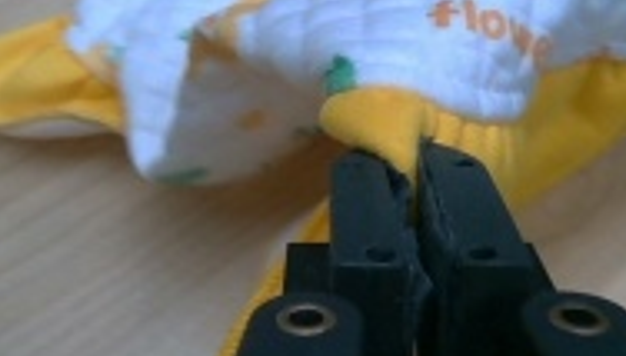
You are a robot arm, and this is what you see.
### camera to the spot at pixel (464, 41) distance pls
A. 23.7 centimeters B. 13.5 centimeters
B.

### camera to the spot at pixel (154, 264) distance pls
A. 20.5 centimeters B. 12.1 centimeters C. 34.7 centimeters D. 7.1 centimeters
A.

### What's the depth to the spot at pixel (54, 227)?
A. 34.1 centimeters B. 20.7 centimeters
B.

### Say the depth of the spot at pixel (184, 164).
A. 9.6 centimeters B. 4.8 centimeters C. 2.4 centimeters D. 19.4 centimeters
D.

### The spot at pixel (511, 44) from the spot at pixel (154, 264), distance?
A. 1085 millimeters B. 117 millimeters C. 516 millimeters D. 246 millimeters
B.

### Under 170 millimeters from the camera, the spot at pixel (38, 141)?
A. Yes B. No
B.

